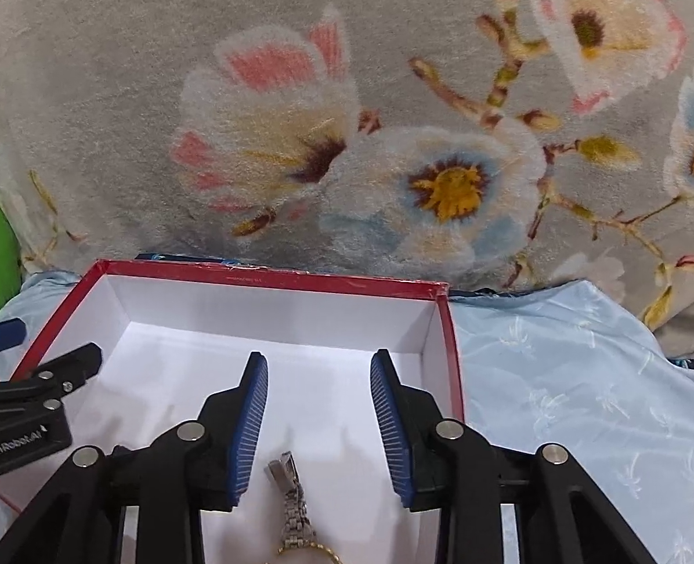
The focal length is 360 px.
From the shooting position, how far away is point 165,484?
2.25 inches

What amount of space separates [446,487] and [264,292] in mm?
248

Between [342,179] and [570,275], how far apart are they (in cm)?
28.4

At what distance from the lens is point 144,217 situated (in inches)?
14.05

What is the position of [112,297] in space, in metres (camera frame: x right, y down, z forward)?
(-0.241, 0.017, 0.315)

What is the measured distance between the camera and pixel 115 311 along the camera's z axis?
1.053ft

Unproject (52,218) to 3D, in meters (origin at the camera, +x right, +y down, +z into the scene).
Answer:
(-0.389, -0.083, 0.354)

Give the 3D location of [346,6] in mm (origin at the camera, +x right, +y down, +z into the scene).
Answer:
(4, -192, 198)

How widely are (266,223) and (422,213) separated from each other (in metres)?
0.15

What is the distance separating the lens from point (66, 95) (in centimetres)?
23.9

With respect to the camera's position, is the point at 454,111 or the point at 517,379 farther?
the point at 517,379

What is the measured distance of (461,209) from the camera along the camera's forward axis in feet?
1.04

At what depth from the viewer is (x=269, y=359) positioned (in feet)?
1.06

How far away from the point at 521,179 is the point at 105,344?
436mm

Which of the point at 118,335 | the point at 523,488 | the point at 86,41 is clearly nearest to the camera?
the point at 523,488

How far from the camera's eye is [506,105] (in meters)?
0.24

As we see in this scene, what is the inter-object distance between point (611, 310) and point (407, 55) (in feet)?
1.19

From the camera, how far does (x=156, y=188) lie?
326 mm

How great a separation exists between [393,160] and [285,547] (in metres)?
0.31

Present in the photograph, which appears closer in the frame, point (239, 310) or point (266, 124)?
point (266, 124)

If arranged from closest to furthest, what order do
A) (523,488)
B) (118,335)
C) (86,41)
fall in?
(523,488) → (86,41) → (118,335)

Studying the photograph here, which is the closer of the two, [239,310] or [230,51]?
[230,51]

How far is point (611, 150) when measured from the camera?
25.0 centimetres
